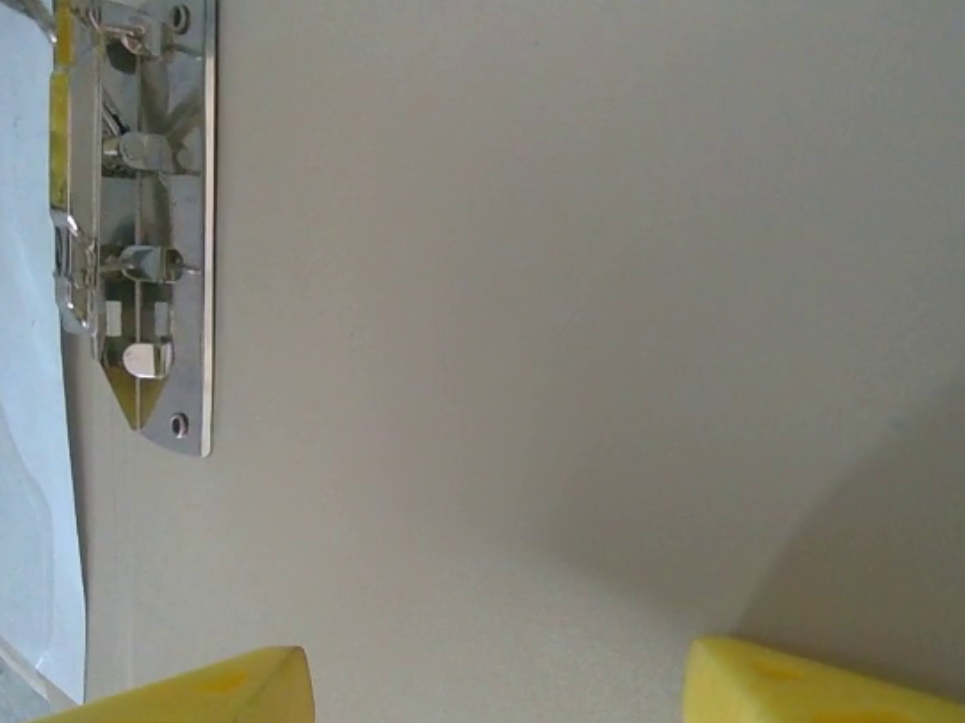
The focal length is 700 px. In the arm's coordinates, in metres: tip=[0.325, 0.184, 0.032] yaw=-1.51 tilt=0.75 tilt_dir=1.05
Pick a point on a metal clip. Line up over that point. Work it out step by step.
Metal clip: pixel (136, 68)
Going straight down, the gripper lands at: (564, 637)
Gap right in the picture ≈ -0.102 m
Gap up in the picture ≈ 0.109 m
Picture right, in the arm's axes = (cos(yaw), sin(yaw)) = (cos(-1.51), sin(-1.51)) = (0.061, -0.998)
Picture up, in the arm's axes = (-sin(yaw), cos(yaw)) = (0.998, 0.061)
Move = gap right × picture right + gap up × picture up = -0.102 × (0.061, -0.998) + 0.109 × (0.998, 0.061) = (0.103, 0.108) m
Target = tip + move = (0.325, 0.184) + (0.103, 0.108) = (0.428, 0.292) m
Length of the move = √(0.103² + 0.108²) = 0.149 m
Already lined up (within 0.02 m)? 0.149 ≥ 0.02, so no
